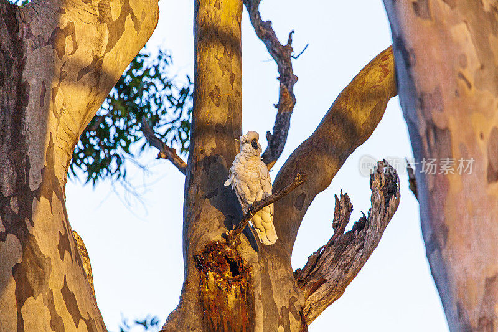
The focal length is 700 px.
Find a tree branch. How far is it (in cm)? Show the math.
Pixel: (333, 142)
Endpoints: (279, 248), (391, 48)
Size in the image = √((391 - 279)² + (248 - 48)²) = 229 px
Actual size ≈ 95.0 cm
Depth = focal length × actual size / size in the image = 700 × 95.0 / 229 = 290.4 cm
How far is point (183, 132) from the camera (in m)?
3.774
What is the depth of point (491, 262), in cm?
148.5
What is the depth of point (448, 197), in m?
1.509
